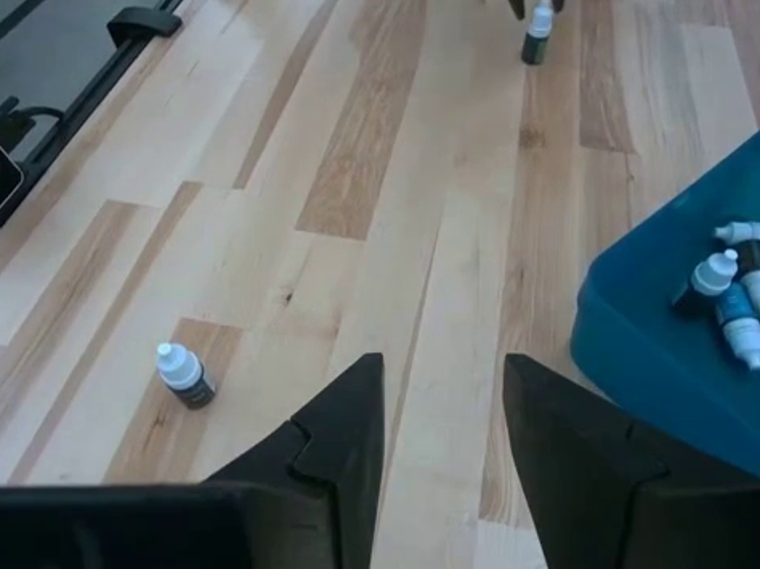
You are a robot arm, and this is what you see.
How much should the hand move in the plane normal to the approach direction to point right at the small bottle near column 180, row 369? left by 10.9 cm; down by 6.5 cm
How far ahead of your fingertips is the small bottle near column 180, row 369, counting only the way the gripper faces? about 11.4 cm
